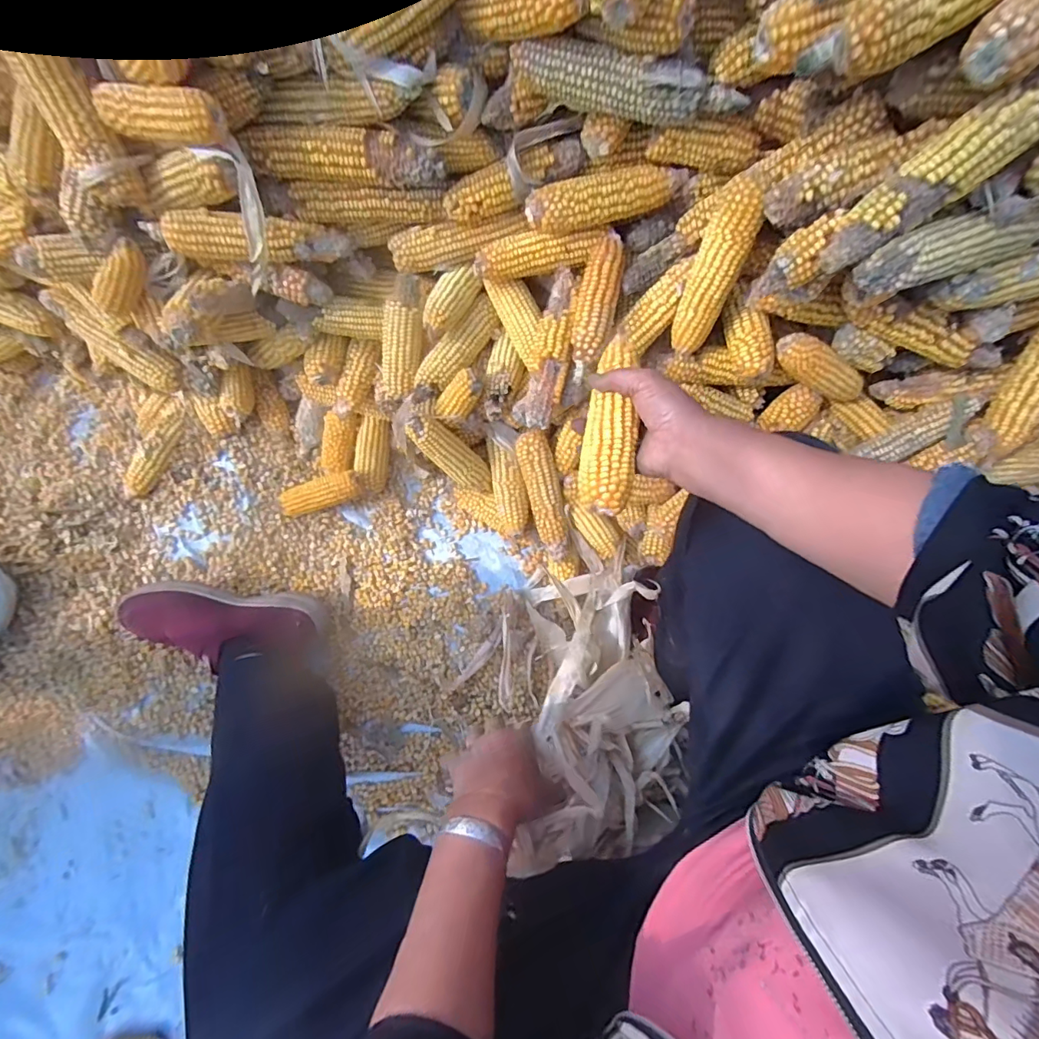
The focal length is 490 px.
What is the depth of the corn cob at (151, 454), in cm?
73.3
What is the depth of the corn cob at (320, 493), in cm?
73.4
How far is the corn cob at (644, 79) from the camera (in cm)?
46.2
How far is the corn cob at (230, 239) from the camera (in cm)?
55.2
